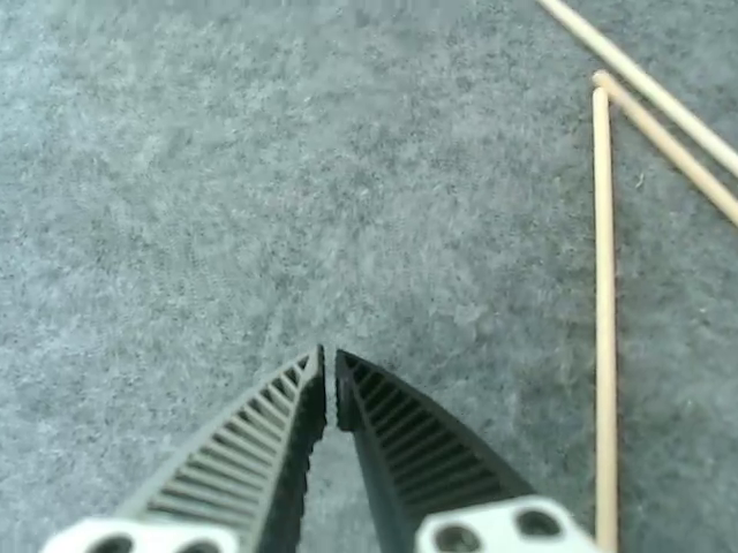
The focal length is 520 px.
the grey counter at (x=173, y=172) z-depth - 19.2 cm
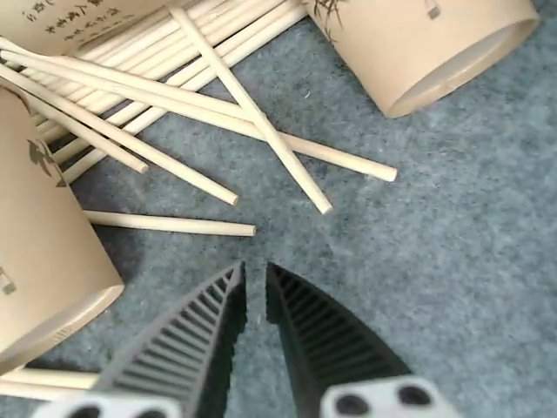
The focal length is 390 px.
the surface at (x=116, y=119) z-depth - 17.8 cm
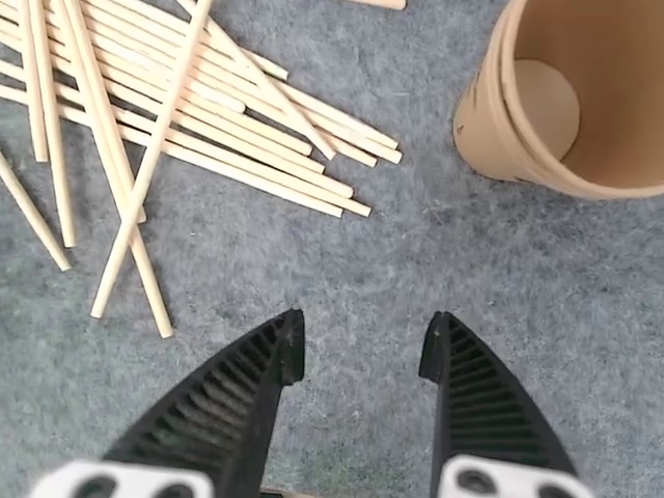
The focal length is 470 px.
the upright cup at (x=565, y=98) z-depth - 21.1 cm
